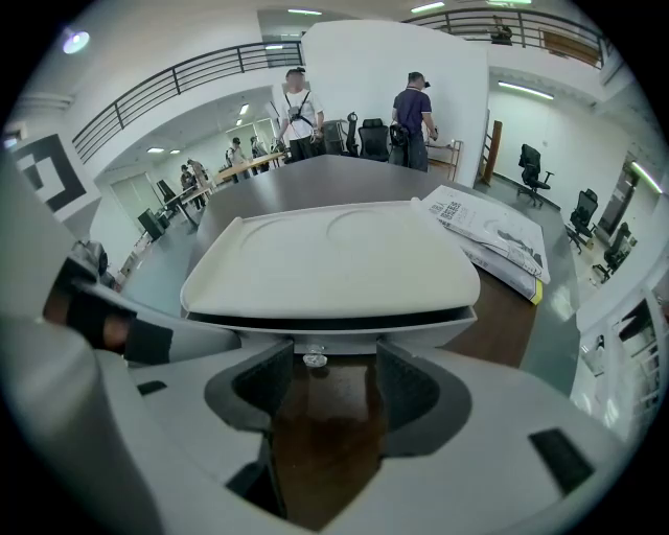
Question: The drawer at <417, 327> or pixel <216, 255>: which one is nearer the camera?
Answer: the drawer at <417, 327>

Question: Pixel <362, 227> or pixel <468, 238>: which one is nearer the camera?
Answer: pixel <362, 227>

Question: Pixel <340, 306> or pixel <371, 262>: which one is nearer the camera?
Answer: pixel <340, 306>

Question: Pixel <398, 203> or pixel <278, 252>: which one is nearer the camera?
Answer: pixel <278, 252>

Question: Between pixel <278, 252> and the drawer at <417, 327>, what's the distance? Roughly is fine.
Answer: 12 cm

